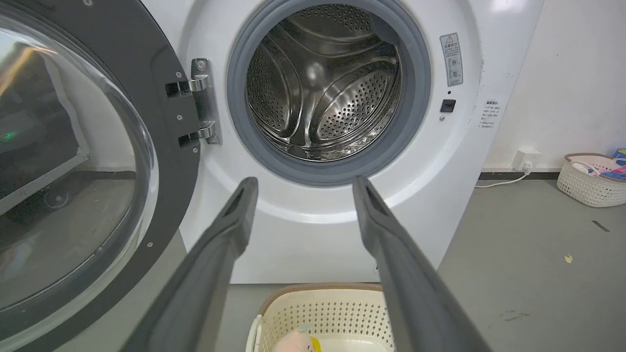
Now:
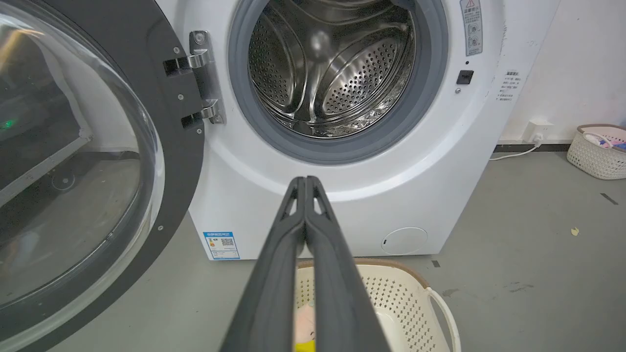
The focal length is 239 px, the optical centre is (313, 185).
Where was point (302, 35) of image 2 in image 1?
[299, 66]
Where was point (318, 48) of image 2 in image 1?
[313, 77]
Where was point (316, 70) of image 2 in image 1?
[311, 98]
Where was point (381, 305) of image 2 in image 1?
[374, 334]
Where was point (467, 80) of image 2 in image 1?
[450, 109]
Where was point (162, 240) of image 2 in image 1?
[150, 257]
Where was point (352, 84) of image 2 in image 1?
[345, 111]
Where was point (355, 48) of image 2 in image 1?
[348, 78]
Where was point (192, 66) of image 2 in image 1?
[193, 90]
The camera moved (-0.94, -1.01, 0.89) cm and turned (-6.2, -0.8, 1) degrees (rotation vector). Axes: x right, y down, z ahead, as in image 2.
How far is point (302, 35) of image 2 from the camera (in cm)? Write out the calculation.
Match in image 1: (299, 66)
Lens distortion: small
Corrected for the turn = (299, 66) rotated by (6.2, 0.8, -1) degrees = (299, 32)
Shift in x = 299 - 302 = -3 px, too small to triangulate
Estimated depth ≈ 65.3 cm
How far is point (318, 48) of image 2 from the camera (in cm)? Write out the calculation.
Match in image 1: (313, 77)
Lens distortion: small
Corrected for the turn = (313, 77) rotated by (6.2, 0.8, -1) degrees = (314, 44)
Shift in x = 314 - 318 = -4 px, too small to triangulate
Estimated depth ≈ 67.5 cm
